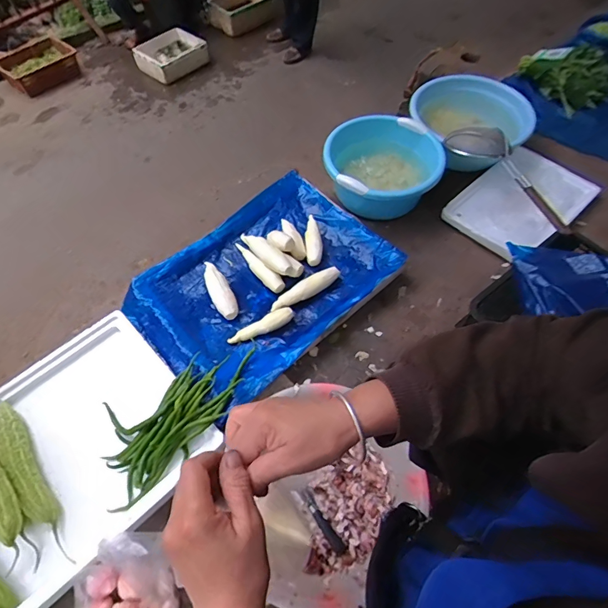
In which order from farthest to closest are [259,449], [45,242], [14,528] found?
1. [45,242]
2. [14,528]
3. [259,449]

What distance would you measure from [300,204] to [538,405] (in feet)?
3.273

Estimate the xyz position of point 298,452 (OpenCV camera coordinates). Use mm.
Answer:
(-5, 117, 322)

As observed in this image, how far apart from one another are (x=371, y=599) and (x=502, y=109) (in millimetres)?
1704

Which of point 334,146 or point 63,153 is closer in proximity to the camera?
point 334,146

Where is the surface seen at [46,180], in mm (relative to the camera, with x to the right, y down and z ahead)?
(-1438, -687, 2283)

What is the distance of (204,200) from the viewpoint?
222.1 cm

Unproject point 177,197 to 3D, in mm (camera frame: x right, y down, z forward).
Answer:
(-701, -591, 2259)

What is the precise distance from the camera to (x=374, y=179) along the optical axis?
1.302 metres

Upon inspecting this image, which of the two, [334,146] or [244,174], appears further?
[244,174]

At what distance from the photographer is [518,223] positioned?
49.03 inches

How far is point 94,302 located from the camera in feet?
6.068

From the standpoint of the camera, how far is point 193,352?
0.977m

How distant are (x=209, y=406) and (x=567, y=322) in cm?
71.1

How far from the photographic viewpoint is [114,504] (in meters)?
0.822

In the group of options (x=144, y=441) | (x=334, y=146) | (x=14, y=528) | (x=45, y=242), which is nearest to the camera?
(x=14, y=528)

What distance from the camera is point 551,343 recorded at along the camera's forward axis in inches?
13.66

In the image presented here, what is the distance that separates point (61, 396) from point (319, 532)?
0.660 metres

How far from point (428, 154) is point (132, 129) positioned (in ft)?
6.056

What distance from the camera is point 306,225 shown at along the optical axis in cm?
120.7

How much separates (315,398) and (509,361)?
0.537 meters

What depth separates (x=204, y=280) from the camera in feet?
3.592

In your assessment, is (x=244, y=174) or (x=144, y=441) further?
(x=244, y=174)
